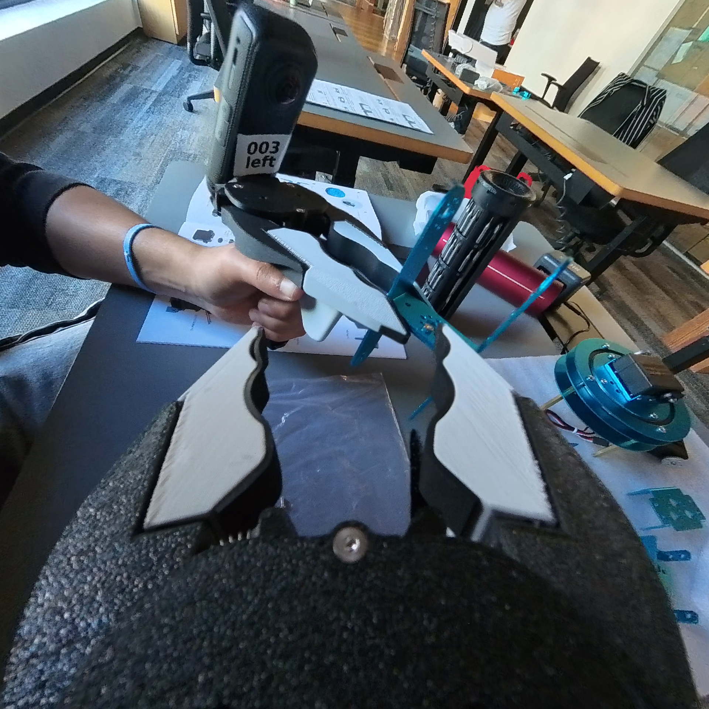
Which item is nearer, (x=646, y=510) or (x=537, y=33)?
(x=646, y=510)

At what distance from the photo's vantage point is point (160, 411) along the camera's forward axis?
0.846 feet

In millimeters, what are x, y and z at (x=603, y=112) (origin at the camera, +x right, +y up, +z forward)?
(2271, 2207, 2708)

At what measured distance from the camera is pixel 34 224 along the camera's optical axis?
285mm

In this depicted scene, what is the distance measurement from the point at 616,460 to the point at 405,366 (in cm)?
26.0

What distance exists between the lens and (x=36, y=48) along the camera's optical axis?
1.840m

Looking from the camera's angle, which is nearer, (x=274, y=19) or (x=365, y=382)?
(x=274, y=19)

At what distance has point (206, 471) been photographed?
0.223ft

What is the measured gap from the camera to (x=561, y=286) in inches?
16.98

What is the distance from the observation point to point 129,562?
0.053 metres

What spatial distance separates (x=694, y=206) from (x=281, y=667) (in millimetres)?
1906

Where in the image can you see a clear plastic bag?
(337, 433)

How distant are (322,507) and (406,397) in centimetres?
14.1

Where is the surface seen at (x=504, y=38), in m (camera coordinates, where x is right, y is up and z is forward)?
(1.341, 2.832, 2.664)

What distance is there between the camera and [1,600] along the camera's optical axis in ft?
0.573

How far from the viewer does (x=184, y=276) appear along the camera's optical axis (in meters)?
0.267

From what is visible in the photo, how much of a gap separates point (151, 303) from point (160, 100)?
3.118 m

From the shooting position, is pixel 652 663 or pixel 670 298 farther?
pixel 670 298
